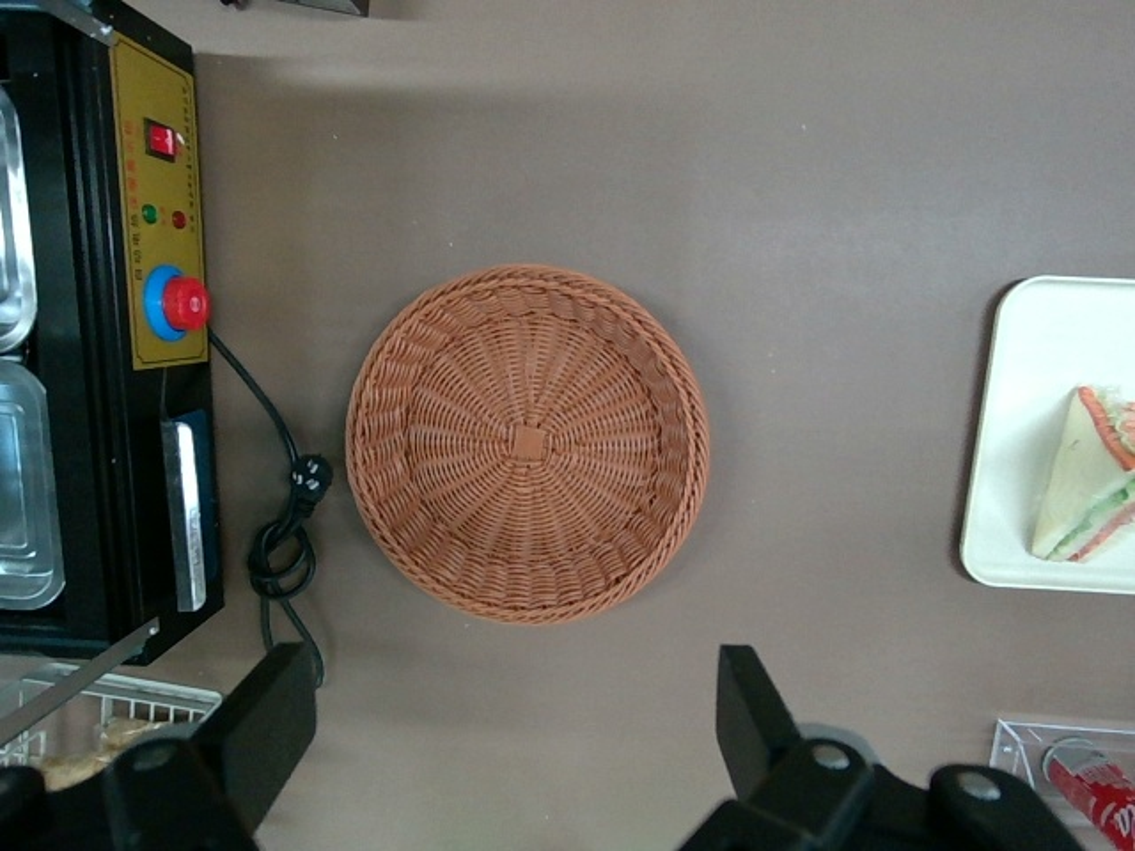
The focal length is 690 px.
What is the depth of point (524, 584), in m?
0.60
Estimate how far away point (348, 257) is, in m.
0.58
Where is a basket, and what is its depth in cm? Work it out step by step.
Pixel: (529, 433)
Edges: (346, 445), (706, 445)
Size in pixels = 706 − 346 = 360 px
Real size ≈ 28.8 cm
Distance from the camera = focal length × real size ÷ size in pixels = 690 × 28.8 ÷ 360 = 55.2 cm
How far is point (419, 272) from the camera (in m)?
0.58
